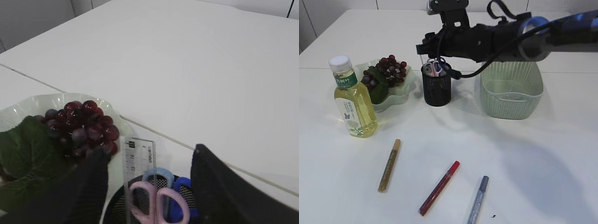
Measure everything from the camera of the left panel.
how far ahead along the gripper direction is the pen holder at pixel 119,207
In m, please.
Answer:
Something like 0.033 meters.
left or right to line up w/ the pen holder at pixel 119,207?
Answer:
Left, no doubt.
